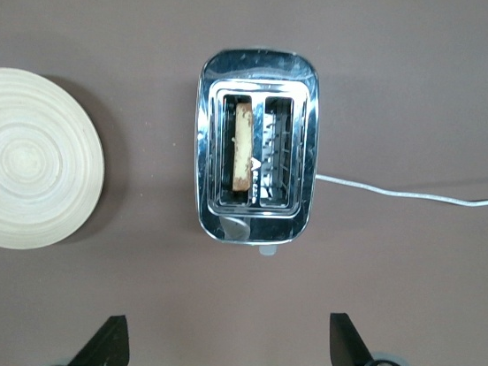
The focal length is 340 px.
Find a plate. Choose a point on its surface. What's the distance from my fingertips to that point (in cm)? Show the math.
Where the fingertips would meet: at (229, 320), depth ≈ 16.4 cm
Plate: at (36, 167), depth ≈ 59.4 cm
Ahead = object depth − fingertip depth = 59.4 − 16.4 = 43.0 cm
Right of the fingertips ≈ -36.7 cm
Down from the fingertips ≈ -11.0 cm
Straight-line distance = √(ahead² + right² + down²) = √(43.0² + (-36.7)² + (-11.0)²) = 57.6 cm
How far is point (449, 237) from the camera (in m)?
0.644
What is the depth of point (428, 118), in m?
0.604
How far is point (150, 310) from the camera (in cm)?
65.9
